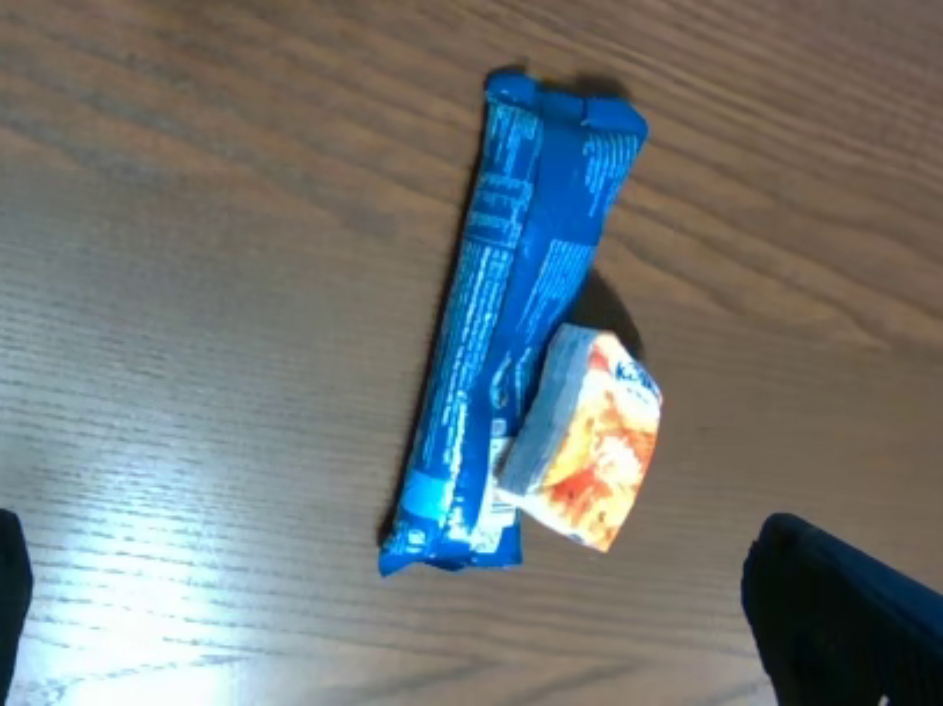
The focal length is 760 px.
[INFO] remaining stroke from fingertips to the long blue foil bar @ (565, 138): 19.7 cm.
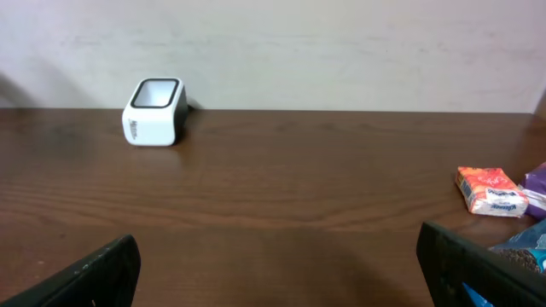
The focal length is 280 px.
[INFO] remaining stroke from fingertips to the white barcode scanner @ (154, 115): 36.4 cm.
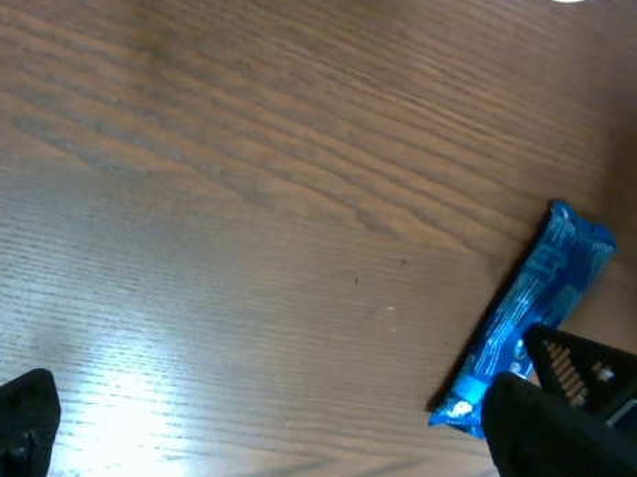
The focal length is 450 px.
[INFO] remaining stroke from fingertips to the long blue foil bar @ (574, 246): 23.2 cm.
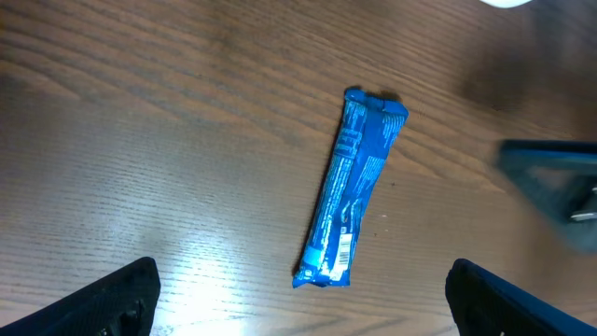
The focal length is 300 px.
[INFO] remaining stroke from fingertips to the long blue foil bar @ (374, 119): 19.0 cm.
